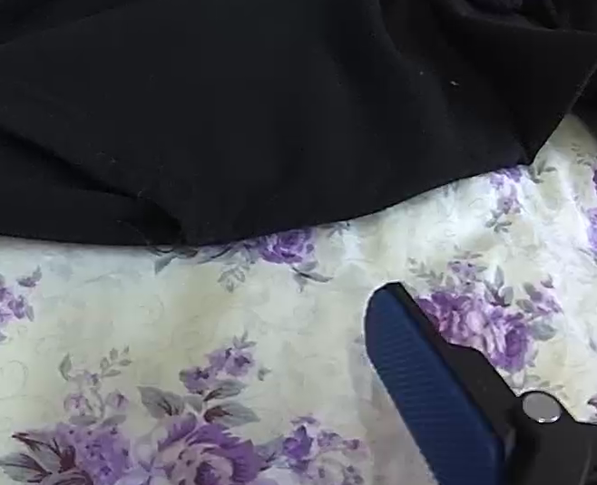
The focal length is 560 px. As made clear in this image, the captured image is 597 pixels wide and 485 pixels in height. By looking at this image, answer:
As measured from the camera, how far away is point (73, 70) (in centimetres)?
14.7

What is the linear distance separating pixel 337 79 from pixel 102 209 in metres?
0.100

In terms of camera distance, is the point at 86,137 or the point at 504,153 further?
the point at 504,153

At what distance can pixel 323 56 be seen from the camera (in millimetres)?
198

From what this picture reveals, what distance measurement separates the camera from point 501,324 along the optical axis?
0.165 m

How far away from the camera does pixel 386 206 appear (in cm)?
17.8

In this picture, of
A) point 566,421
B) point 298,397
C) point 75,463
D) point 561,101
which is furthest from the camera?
point 561,101

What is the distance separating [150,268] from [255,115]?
58mm

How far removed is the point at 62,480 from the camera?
0.354ft

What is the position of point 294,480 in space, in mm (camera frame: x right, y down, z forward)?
(2, 56, 123)

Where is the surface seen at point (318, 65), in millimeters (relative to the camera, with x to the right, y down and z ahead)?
(8, -62, 193)

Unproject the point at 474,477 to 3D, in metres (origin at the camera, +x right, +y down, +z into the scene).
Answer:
(0.030, 0.038, 0.081)

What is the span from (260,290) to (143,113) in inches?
2.36

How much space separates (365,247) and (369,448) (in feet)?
0.212

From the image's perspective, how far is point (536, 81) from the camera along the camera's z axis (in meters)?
0.209

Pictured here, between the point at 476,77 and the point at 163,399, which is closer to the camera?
the point at 163,399

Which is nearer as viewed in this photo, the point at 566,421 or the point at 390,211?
the point at 566,421

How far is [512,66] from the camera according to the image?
0.217m

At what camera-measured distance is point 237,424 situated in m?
0.128

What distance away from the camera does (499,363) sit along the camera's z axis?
15.6 centimetres

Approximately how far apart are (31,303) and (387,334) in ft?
0.287

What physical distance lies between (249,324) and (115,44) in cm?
9.5

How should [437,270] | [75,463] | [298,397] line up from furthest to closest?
[437,270], [298,397], [75,463]
